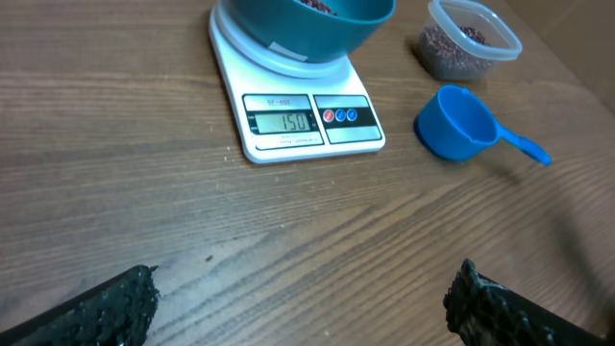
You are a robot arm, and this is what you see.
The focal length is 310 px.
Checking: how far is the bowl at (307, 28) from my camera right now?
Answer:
9.8 inches.
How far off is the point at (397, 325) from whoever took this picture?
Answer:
9.5 inches.
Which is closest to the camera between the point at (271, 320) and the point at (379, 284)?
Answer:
The point at (271, 320).
